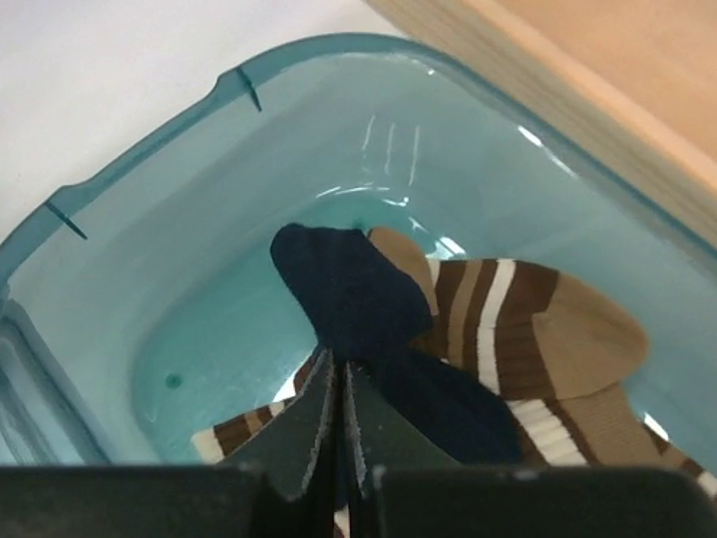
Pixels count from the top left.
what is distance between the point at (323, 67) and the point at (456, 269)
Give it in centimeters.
approx 11.9 centimeters

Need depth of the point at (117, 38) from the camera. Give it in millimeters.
Depth: 383 millimeters.

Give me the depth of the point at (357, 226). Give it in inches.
About 12.5 inches.

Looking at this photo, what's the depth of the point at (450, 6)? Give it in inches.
I'd say 12.8 inches.

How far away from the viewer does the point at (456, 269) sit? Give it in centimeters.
Estimated at 29.4 centimeters.

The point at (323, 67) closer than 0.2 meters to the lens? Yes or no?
no

